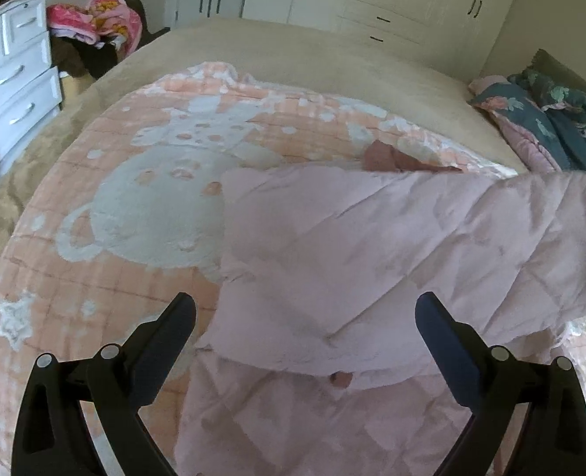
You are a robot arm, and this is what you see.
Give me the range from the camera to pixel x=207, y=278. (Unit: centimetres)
I'd estimate 25.3 centimetres.
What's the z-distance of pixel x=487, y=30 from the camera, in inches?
About 57.8 inches.
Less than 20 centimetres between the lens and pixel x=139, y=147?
no
